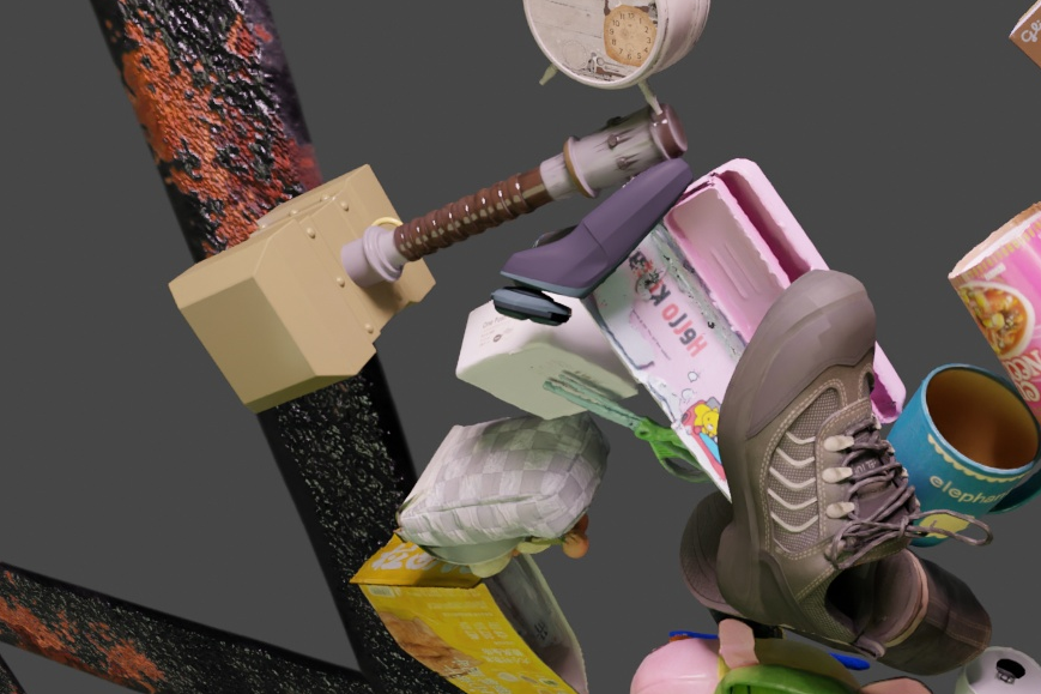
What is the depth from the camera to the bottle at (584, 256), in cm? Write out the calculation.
Edge pixels: (503, 273), (648, 233)
True span across the line of sight ≈ 10.3 cm
Apparent span = sqrt((648 - 503)^2 + (273 - 233)^2) = 150 px
Focal length ≈ 1100 px
Depth = focal length * true span / apparent span = 1100 * 10.3 / 150 = 75.5 cm
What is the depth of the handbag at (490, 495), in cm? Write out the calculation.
Edge pixels: (404, 499), (593, 499)
True span across the line of sight ≈ 15.1 cm
Apparent span = 593 - 404 = 189 px
Depth = focal length * true span / apparent span = 1100 * 15.1 / 189 = 87.9 cm
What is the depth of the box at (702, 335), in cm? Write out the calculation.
Edge pixels: (714, 168), (883, 424)
True span across the line of sight ≈ 20.0 cm
Apparent span = sqrt((883 - 714)^2 + (424 - 168)^2) = 307 px
Depth = focal length * true span / apparent span = 1100 * 20.0 / 307 = 71.7 cm
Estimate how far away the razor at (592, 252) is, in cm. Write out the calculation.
Edge pixels: (678, 158), (520, 319)
True span across the line of sight ≈ 13.6 cm
Apparent span = sqrt((678 - 520)^2 + (319 - 158)^2) = 226 px
Depth = focal length * true span / apparent span = 1100 * 13.6 / 226 = 66.2 cm
